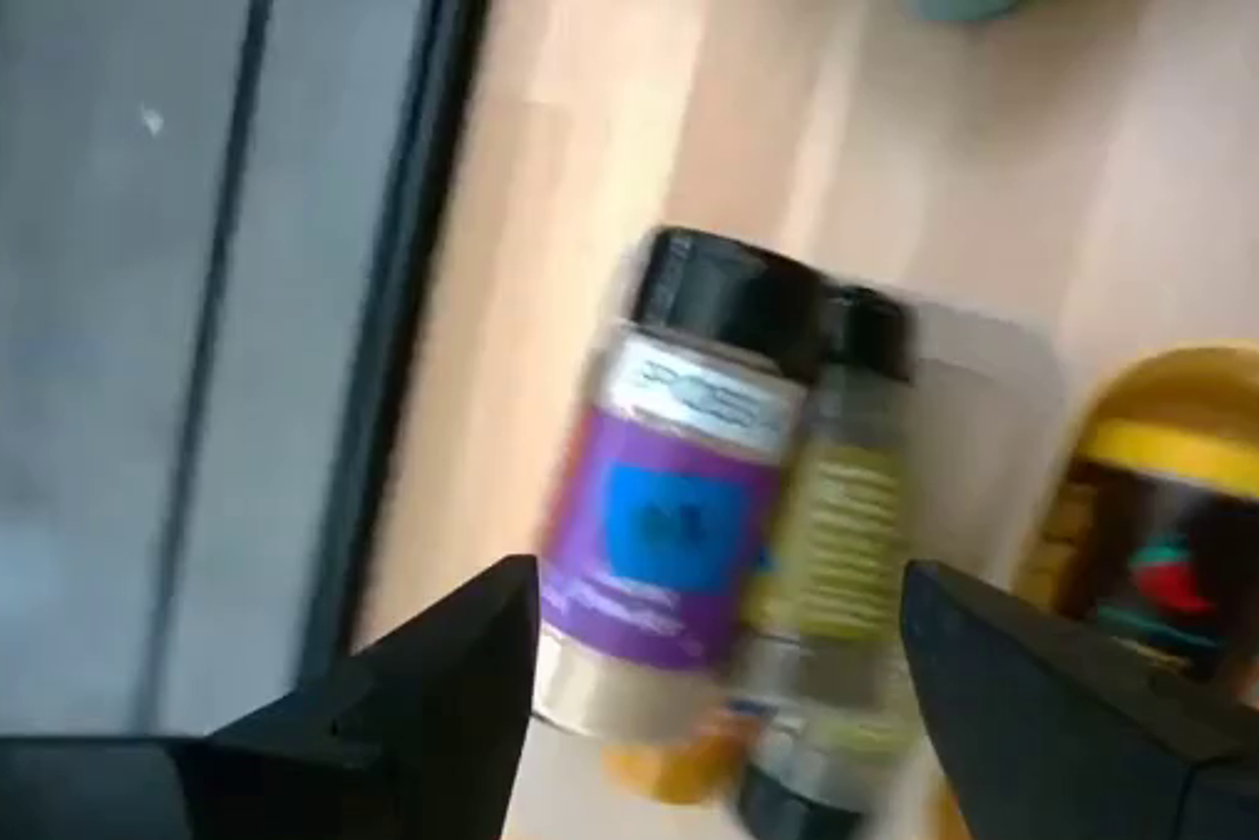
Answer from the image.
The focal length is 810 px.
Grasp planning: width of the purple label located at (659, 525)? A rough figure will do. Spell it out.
Four centimetres
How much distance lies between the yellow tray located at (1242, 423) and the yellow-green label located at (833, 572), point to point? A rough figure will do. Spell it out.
Ten centimetres
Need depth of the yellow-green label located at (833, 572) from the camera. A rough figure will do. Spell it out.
Nineteen centimetres
